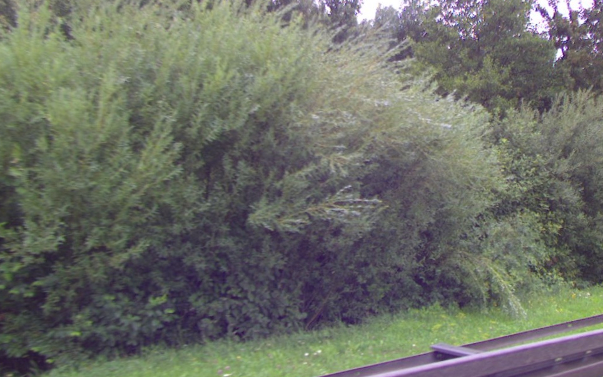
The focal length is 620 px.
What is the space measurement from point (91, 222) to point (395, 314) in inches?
191

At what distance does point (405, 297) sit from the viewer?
10.5 m

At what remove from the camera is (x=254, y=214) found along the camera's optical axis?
7.20 metres

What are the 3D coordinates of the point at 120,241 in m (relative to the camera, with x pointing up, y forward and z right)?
(-0.55, 6.78, -1.93)

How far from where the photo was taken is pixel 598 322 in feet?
27.1

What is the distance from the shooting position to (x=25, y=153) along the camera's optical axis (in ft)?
24.5

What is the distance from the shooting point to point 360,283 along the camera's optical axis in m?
10.2

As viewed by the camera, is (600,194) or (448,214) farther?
(600,194)

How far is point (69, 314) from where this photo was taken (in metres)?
7.28

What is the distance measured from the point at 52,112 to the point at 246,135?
2.15 meters

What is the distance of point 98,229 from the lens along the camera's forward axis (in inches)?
266

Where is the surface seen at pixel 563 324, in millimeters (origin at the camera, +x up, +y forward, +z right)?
(-1795, 8193, 3592)

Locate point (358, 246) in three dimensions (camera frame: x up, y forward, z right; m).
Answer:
(-0.85, 9.43, 0.88)

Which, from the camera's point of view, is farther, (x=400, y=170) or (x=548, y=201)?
(x=548, y=201)

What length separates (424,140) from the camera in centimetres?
826

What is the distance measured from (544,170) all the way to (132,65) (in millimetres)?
10094

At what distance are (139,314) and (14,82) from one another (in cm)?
292

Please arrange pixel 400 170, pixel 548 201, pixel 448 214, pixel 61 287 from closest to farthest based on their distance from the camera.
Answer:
pixel 61 287 < pixel 400 170 < pixel 448 214 < pixel 548 201

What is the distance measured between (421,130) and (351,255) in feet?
6.82

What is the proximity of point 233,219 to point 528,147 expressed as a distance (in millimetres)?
8427

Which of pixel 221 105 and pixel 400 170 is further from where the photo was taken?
pixel 400 170

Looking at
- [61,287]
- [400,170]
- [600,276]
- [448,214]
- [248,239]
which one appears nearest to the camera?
[61,287]

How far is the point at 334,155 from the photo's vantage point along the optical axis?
7660 millimetres
